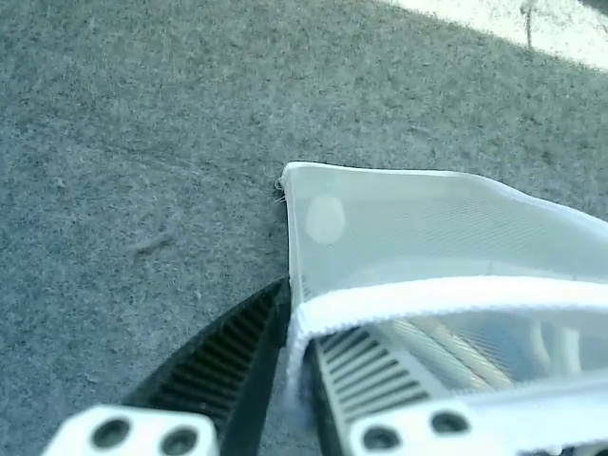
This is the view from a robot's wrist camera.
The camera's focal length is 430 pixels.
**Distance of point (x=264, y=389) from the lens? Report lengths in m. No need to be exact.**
0.11m

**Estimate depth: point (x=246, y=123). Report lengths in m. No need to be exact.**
0.30m

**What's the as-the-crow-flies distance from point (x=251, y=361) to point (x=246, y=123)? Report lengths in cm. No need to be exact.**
22cm

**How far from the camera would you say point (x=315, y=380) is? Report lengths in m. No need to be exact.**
0.10m

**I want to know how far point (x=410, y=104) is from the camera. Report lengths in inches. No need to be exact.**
12in

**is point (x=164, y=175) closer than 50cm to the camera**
yep

